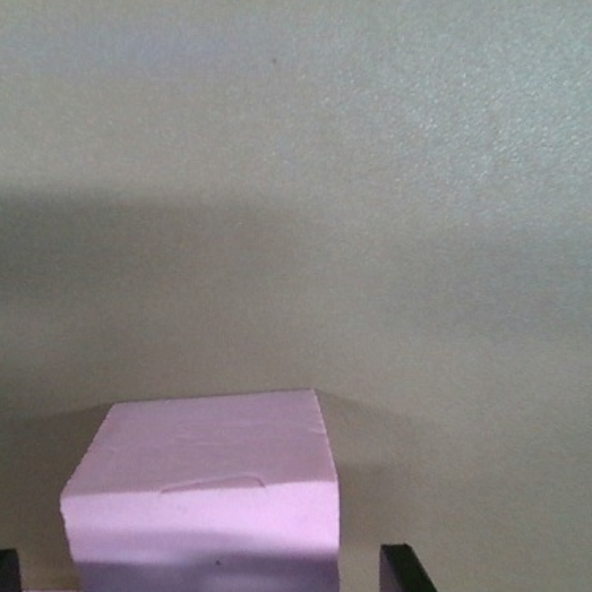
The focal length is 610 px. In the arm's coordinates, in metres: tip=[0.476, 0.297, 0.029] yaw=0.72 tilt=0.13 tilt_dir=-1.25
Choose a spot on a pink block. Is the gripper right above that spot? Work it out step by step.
Pink block: at (201, 504)
Where the gripper would land: (201, 556)
Offset right in the image: about 0.004 m
Offset up in the image: about 0.030 m
Image right, in the arm's axes = (cos(yaw), sin(yaw)) = (cos(0.72), sin(0.72)) = (0.752, 0.659)
Image up, in the arm's axes = (-sin(yaw), cos(yaw)) = (-0.659, 0.752)
Move = offset right * image right + offset up * image up = 0.004 * (0.752, 0.659) + 0.030 * (-0.659, 0.752) = (-0.017, 0.025) m
Target = tip + move = (0.476, 0.297) + (-0.017, 0.025) = (0.459, 0.322) m
Distance to move = sqrt((-0.017)^2 + 0.025^2) = 0.030 m
Lined up (within 0.02 m)? 0.030 >= 0.02, so no
